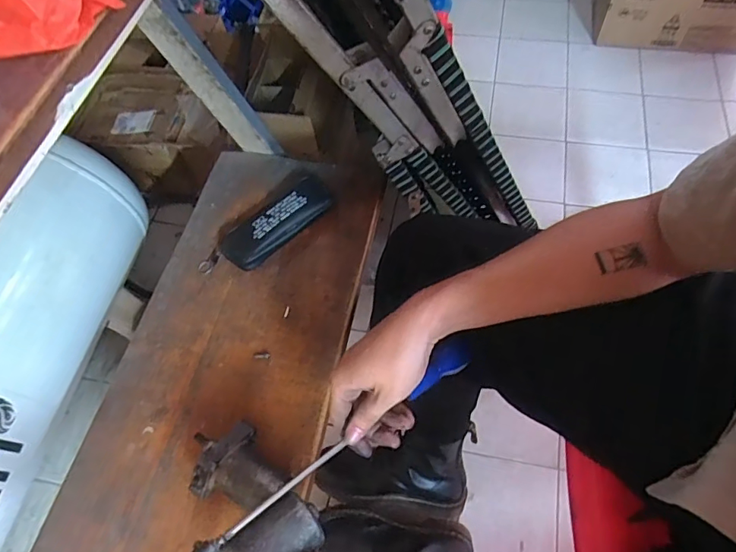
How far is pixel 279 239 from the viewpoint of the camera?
657 mm

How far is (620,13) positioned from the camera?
1195 millimetres

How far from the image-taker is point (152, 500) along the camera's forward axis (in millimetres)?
528

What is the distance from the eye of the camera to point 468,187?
1.102m

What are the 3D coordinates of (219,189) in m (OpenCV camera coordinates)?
(-0.221, -0.130, 0.728)

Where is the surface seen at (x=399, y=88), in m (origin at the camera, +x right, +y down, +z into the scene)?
(0.034, -0.199, 0.506)

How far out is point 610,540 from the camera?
48.7 cm

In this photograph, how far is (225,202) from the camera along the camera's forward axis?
0.720 meters

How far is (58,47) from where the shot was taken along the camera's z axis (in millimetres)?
296

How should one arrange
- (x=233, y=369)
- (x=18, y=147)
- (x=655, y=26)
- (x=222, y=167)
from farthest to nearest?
(x=655, y=26) > (x=222, y=167) > (x=233, y=369) > (x=18, y=147)

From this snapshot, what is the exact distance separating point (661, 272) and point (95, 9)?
465 mm

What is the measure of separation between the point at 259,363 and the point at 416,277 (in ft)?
0.708

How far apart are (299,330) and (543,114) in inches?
37.26

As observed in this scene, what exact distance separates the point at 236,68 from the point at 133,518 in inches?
38.81

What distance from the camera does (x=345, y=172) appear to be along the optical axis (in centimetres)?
70.9

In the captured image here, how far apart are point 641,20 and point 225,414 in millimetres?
1347

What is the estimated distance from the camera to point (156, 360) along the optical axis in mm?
605

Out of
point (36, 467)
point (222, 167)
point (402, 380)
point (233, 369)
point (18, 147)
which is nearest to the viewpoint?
point (18, 147)

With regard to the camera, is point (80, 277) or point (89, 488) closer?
point (89, 488)

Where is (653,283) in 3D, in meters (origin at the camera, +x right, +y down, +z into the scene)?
(0.252, 0.007, 0.415)

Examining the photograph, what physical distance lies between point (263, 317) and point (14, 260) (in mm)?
369

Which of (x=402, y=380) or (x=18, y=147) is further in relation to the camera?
(x=402, y=380)
